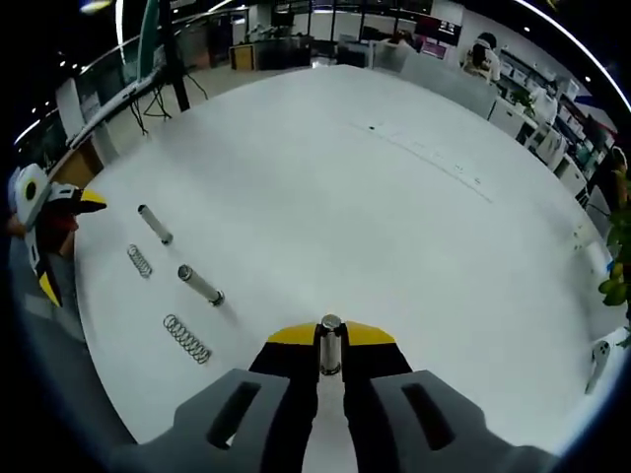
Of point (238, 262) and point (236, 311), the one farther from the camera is point (238, 262).
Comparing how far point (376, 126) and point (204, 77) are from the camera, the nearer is point (376, 126).
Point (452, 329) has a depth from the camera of 153 mm.
